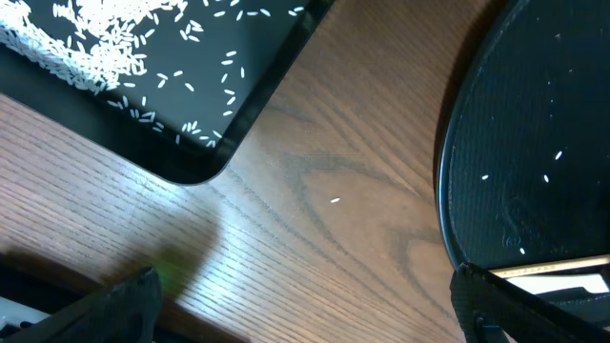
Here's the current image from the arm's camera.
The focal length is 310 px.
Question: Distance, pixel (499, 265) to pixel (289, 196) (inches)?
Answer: 8.1 inches

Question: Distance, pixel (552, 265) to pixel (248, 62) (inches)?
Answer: 12.8 inches

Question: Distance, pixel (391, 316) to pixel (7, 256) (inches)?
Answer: 12.1 inches

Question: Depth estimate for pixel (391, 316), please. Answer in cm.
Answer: 28.5 centimetres

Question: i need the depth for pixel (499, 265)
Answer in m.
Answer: 0.280 metres

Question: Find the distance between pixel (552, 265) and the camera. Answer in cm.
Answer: 28.8 centimetres

